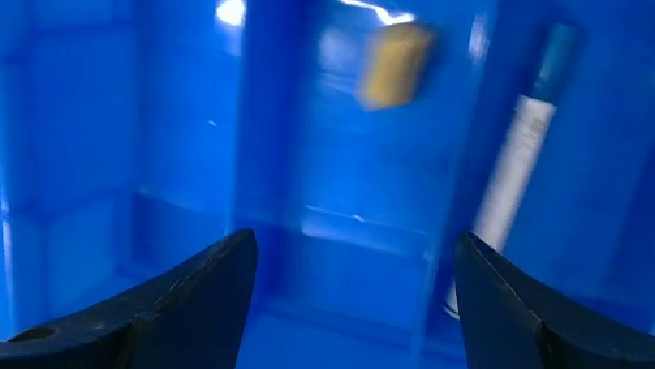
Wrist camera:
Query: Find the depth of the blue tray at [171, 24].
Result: 23.9 cm
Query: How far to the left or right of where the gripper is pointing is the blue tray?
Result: Left by 9.0 cm
